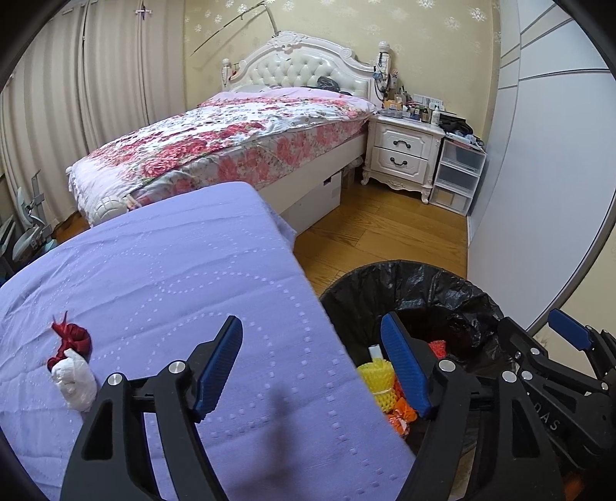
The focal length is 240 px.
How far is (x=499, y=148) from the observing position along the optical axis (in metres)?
0.89

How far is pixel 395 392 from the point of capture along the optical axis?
0.27m

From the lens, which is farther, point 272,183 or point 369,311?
point 272,183

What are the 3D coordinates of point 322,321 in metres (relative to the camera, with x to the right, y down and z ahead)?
(0.008, 0.046, 0.173)

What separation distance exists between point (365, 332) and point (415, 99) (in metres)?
1.94

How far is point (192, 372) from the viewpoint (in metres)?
0.07

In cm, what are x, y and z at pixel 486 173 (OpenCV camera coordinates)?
(116.8, -57.4, 118.0)

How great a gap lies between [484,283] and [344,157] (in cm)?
105.5

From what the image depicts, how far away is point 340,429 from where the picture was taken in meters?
0.11

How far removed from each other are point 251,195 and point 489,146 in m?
1.72

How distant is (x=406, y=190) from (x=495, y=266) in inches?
46.47

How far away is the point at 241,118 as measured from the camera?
851 mm

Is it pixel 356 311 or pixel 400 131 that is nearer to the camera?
pixel 356 311

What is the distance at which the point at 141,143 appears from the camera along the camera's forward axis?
746mm

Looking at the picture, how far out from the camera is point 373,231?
1310mm

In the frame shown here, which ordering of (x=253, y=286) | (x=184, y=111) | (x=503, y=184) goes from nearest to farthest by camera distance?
(x=253, y=286)
(x=503, y=184)
(x=184, y=111)

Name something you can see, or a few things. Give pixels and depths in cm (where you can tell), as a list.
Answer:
- white nightstand (404, 154): 142.0 cm
- red scrap (73, 337)
- counter (162, 278): 20.2 cm
- bed (231, 147): 63.1 cm
- white crumpled tissue (75, 380)

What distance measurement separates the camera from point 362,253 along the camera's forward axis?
117.4 cm
